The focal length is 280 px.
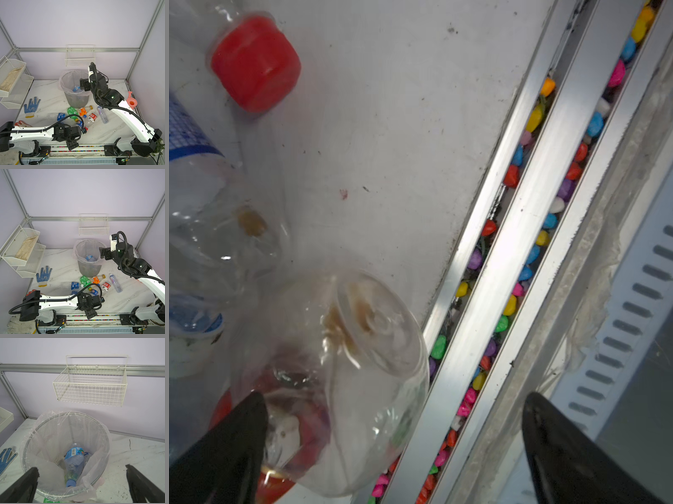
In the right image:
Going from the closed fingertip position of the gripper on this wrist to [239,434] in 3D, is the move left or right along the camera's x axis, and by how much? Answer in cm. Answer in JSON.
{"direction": "left", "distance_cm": 4.1}

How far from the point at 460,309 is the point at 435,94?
109 mm

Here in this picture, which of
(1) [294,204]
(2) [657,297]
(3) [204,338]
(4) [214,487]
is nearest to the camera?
(4) [214,487]

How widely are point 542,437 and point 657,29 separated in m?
0.181

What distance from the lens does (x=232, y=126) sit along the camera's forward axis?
0.435 feet

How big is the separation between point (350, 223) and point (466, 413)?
0.134m

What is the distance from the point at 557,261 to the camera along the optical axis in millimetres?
167

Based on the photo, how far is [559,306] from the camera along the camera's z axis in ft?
0.561

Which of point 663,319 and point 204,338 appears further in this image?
point 663,319

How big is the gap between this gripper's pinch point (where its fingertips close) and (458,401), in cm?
9.9

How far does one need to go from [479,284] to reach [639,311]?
9.4 cm

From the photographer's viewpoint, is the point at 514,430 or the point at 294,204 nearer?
the point at 294,204

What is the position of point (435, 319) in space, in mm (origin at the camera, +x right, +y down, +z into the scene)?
(7, 36, 165)

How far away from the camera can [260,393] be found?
9.2cm

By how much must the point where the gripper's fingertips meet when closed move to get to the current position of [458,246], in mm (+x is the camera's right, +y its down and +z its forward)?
(28, -52, 62)

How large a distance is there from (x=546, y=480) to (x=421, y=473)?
0.131 metres

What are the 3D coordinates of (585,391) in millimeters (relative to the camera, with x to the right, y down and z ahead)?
(99, 80, 184)

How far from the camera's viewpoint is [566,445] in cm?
7.7

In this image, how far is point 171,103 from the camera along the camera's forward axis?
0.100 metres

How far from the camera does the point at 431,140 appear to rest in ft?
0.470

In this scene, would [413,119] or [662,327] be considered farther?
[662,327]

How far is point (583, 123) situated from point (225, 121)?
0.181 m

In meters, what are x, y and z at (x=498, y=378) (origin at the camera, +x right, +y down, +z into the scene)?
(0.047, 0.073, 0.181)

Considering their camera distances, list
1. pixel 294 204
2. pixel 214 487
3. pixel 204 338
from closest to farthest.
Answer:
1. pixel 214 487
2. pixel 204 338
3. pixel 294 204

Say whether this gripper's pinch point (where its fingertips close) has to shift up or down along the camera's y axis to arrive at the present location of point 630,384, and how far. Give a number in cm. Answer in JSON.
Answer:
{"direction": "down", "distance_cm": 2.6}

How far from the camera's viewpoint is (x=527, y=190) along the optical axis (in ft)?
0.516

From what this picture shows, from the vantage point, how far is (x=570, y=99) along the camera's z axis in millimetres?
149
